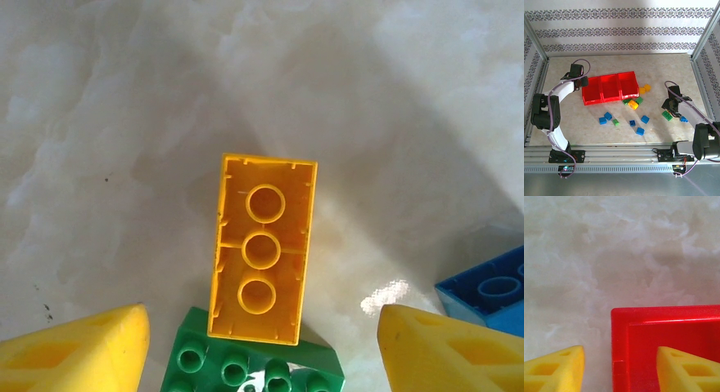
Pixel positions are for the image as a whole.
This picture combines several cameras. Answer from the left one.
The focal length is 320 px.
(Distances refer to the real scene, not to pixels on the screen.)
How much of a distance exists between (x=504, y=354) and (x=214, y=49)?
0.427ft

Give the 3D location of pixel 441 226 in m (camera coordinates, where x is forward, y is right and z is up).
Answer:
(0.130, 0.073, -0.011)

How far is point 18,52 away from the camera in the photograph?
5.09 inches

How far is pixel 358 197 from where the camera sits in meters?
0.130

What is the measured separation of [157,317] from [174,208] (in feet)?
0.155

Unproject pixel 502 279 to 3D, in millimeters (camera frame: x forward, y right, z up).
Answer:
(117, 88, -30)

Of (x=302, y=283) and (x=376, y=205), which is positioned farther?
(x=376, y=205)

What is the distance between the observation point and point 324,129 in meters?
0.128

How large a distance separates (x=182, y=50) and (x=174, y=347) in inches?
4.46

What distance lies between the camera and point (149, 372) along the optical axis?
137mm

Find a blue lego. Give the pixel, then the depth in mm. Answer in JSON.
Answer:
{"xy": [489, 290], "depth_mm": 116}

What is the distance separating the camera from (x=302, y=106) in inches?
5.04

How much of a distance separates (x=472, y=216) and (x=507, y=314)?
1.67 inches

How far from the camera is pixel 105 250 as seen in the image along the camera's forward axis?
0.440ft

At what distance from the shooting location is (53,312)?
0.137 m

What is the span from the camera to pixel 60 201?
0.133 m

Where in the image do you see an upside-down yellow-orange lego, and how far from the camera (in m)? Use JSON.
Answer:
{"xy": [262, 249], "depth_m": 0.113}

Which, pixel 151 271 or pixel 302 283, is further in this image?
pixel 151 271

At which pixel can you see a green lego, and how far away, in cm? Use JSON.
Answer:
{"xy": [250, 363], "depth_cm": 11.5}
